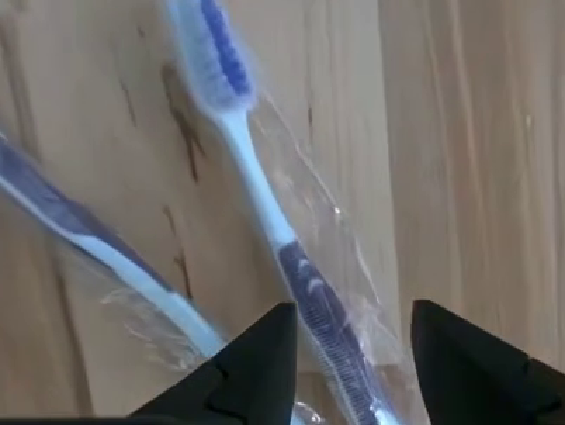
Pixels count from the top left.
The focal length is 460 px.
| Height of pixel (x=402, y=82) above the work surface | 0.0 cm |
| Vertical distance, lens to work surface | 11.9 cm |
